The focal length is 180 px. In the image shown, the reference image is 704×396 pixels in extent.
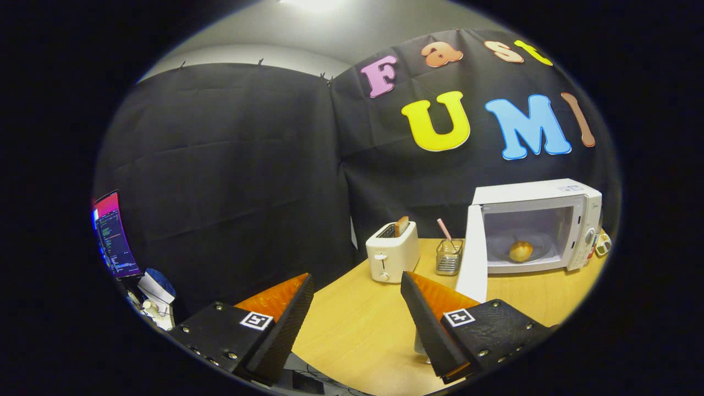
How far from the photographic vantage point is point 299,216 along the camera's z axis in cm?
82.3

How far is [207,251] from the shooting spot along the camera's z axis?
0.506 meters

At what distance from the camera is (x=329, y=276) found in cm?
91.5

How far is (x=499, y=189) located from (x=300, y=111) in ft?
3.323

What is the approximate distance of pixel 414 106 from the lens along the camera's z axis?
2.384 feet

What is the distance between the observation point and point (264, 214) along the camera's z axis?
0.702 meters

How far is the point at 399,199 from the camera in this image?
0.889 m

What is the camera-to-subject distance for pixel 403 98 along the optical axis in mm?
748

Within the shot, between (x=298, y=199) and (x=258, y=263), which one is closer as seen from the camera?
(x=258, y=263)

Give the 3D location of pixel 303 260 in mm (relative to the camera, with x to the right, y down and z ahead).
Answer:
(-262, 309, 816)

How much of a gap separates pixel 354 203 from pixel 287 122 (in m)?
0.642

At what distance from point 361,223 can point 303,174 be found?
1.515ft

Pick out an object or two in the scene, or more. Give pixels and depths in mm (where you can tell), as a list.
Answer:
- wooden worktop (363,330): 321 mm
- square black-and-white marker tag (257,320): 61 mm
- white microwave (542,225)
- toaster (392,252): 463 mm

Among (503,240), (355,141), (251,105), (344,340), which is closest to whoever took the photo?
(344,340)

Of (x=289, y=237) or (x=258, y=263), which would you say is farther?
(x=289, y=237)

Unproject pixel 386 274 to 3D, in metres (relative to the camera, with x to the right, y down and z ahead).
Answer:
(0.087, 0.233, 0.486)

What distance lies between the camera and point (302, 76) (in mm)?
827

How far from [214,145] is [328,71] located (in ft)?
3.756
